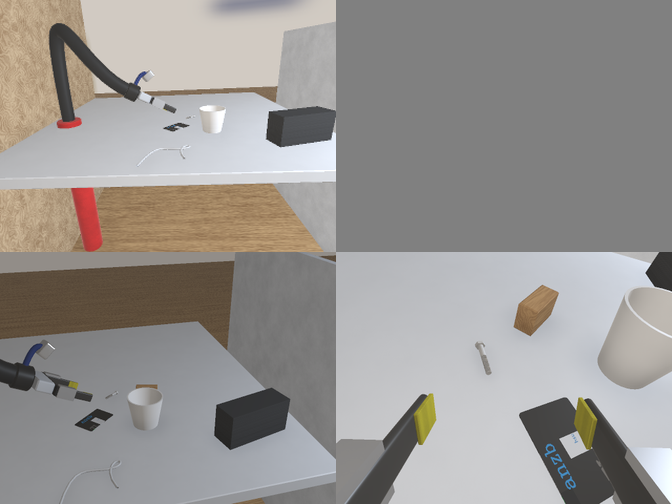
Distance of the surface at (563, 364) from the lens? No need to be exact. Tell me briefly. -> I'd estimate 236 mm.
Distance of the bolt at pixel (483, 356) from the lens? No need to be exact. Tell me briefly. -> I'd estimate 217 mm.
Distance of the surface at (667, 318) from the lens? No need to be exact. Tell me briefly. -> I'd estimate 222 mm.
Distance of the card at pixel (566, 453) from the lens? No need to be exact. Tell me briefly. -> I'd estimate 173 mm.
Distance of the block at pixel (535, 310) from the lens? No need to be exact. Tell me briefly. -> I'd estimate 231 mm.
Distance of the cup at pixel (637, 340) from the lens? No need to be exact. Tell me briefly. -> I'd estimate 182 mm.
